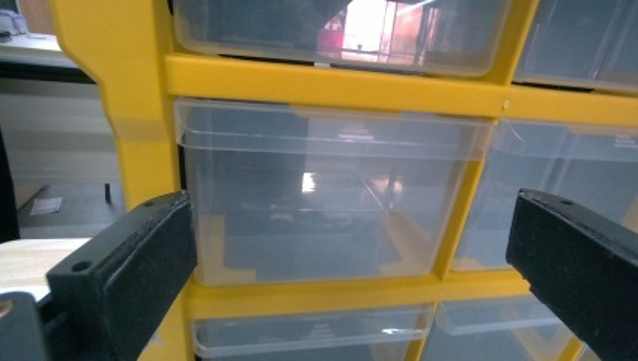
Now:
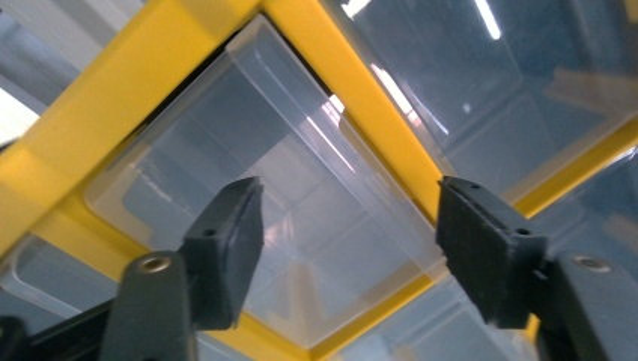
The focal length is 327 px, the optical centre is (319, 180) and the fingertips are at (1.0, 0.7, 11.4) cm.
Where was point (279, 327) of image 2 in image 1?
[395, 271]
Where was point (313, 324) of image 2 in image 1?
[423, 250]
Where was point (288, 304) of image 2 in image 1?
[396, 248]
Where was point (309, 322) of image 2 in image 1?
[419, 252]
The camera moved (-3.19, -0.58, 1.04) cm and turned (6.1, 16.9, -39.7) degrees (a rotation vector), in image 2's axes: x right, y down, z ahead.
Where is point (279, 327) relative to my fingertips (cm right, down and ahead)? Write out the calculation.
Match in image 1: (395, 271)
Lens distortion: small
With the camera's turn undone = (395, 271) rotated by (-6.1, -16.9, 39.7) degrees = (215, 304)
Parallax in x = 215 − 279 = -64 px
Pixels from centre = 215 − 319 = -104 px
Depth = (focal length × move right − pixels from centre × move ahead) / parallax = (327 × (-3.19) − (-104) × 1.04) / (-64) = (-1043.13 − (-108.16)) / (-64) = -934.97 / (-64) = 14.6 cm
Right of the camera = (x − centre x) × depth / focal length = (279 − 319) × 14.6 / 327 = -1.8 cm
Down from the camera = (y − centre y) × depth / focal length = (327 − 180) × 14.6 / 327 = 6.6 cm
Offset = (right, down, depth) − fingertips = (-1.8, 6.6, 14.6) − (1.0, 0.7, 11.4) = (-2.8, 5.9, 3.2) cm
Between the fingers? no
